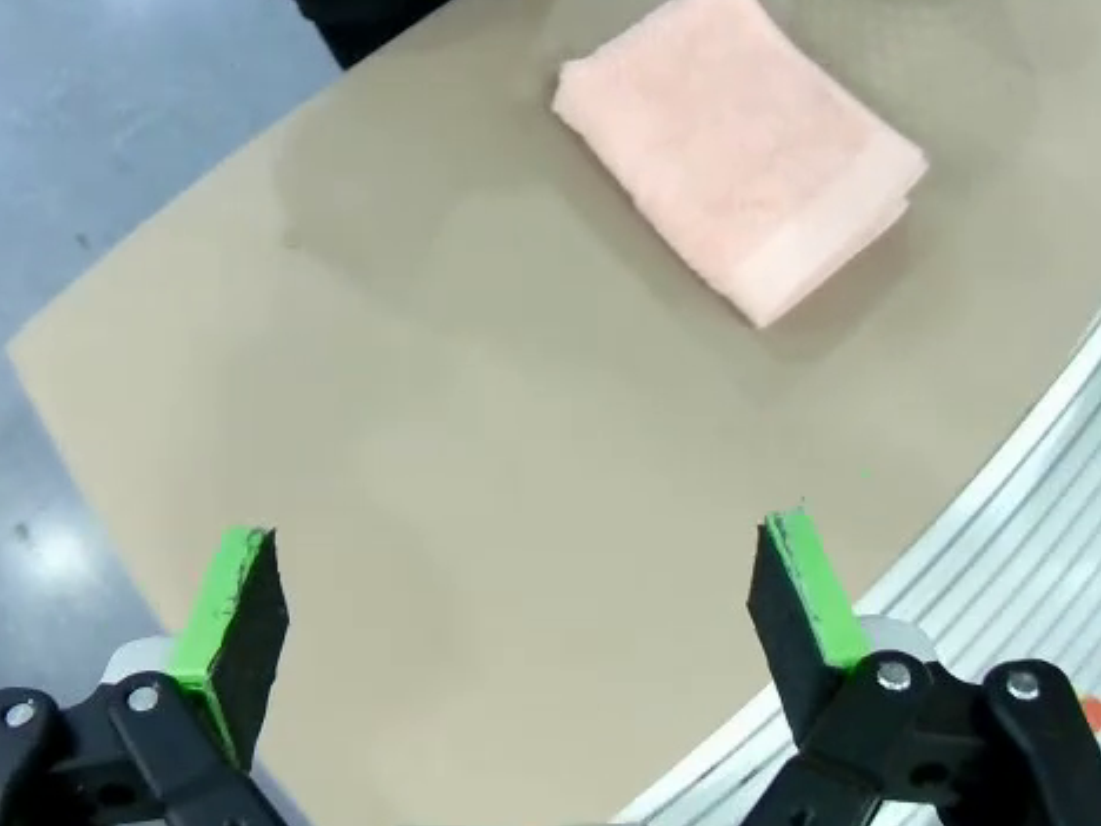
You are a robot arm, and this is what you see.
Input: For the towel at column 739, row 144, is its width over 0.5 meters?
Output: no
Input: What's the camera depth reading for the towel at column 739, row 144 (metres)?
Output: The camera is 0.619 meters from the towel at column 739, row 144.
